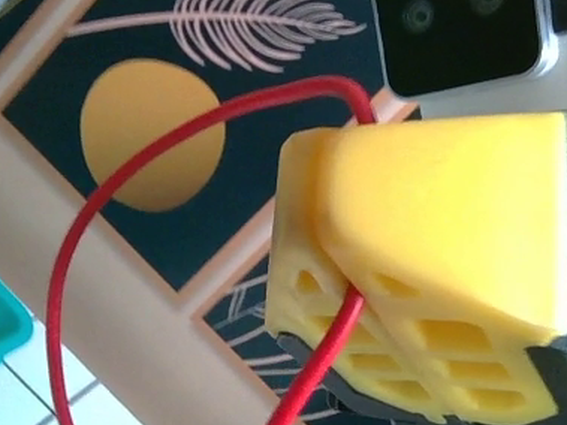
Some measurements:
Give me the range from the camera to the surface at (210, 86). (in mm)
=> Roughly 708 mm.
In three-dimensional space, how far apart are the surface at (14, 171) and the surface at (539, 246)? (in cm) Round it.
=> About 77 cm.
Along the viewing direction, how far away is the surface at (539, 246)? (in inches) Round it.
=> About 3 in from the camera.
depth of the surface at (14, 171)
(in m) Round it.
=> Around 0.75 m.
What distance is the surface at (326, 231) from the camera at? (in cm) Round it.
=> That's 7 cm.
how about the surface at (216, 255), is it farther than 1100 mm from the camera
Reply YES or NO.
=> NO
